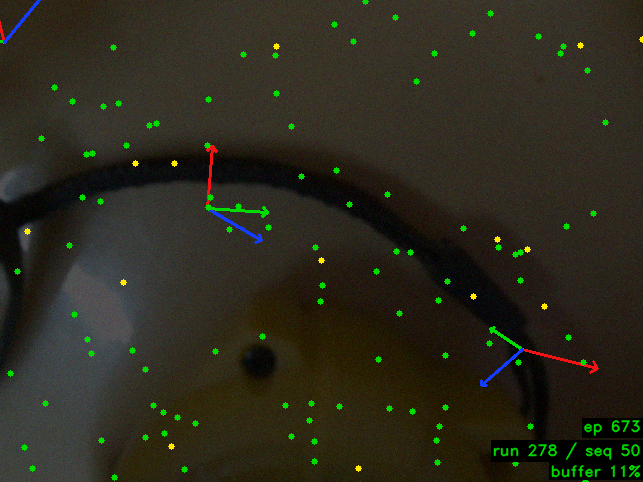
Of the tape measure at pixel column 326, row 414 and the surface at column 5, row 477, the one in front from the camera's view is the tape measure at pixel column 326, row 414.
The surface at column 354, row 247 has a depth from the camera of 9.0 cm.
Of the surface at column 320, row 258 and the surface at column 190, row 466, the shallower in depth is the surface at column 190, row 466.
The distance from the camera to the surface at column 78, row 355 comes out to 9.3 cm.
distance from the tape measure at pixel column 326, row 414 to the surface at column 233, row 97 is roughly 4.7 cm
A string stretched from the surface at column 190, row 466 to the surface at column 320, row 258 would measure 3.7 cm.
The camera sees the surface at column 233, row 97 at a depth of 8.2 cm.
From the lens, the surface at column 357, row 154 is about 8.5 cm away.
